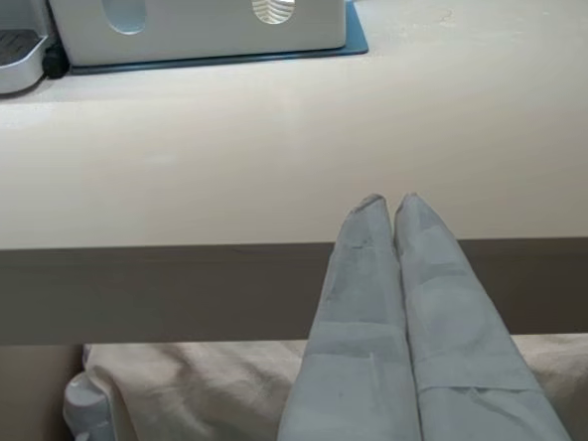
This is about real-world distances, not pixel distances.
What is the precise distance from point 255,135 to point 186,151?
0.058m

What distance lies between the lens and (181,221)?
17.96 inches

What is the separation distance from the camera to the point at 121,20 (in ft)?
2.104

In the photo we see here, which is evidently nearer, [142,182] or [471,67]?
[142,182]

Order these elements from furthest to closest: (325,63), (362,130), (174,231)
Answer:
(325,63), (362,130), (174,231)

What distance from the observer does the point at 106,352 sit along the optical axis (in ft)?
2.547

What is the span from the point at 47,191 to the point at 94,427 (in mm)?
366

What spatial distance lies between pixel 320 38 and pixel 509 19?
0.223 metres

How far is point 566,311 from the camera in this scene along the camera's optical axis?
45.5 centimetres

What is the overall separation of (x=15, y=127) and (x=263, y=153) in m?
0.227

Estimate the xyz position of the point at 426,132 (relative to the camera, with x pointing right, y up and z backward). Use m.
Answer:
(0.109, 0.072, -0.532)

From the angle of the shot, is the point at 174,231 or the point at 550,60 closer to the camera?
the point at 174,231

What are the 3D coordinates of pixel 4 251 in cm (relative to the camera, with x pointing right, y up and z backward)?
(-19.3, -2.2, -44.7)

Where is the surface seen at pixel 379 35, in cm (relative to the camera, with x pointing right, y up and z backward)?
(9.3, 19.7, -70.0)

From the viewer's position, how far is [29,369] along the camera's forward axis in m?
0.712

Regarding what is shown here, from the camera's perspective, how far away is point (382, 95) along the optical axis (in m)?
0.589

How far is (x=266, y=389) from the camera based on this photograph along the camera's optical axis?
74.4 centimetres

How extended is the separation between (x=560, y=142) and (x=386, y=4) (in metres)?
0.346

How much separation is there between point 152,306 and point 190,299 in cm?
2.9

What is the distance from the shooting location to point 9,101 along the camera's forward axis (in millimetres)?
624

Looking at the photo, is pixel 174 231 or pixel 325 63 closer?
pixel 174 231

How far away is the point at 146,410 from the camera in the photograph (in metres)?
0.748

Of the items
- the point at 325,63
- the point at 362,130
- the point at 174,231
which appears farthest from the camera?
the point at 325,63
